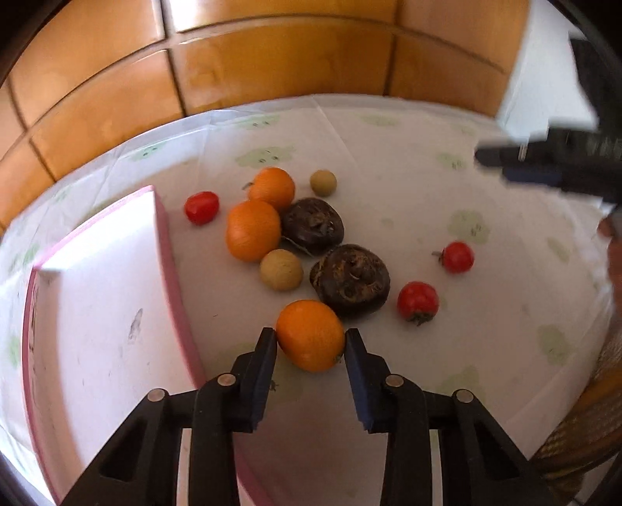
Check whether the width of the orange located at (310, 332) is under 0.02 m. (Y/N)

N

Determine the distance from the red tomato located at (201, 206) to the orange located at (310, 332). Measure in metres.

0.130 m

